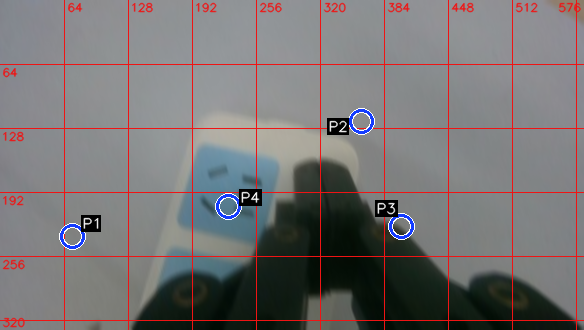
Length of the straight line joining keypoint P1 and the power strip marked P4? Around 8.8 cm.
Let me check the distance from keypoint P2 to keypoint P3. Around 5.7 cm, point to point.
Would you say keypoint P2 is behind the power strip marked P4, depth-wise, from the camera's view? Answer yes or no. Yes
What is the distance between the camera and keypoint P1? 14.5 cm or so.
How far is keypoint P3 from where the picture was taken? I'd say 14.6 cm.
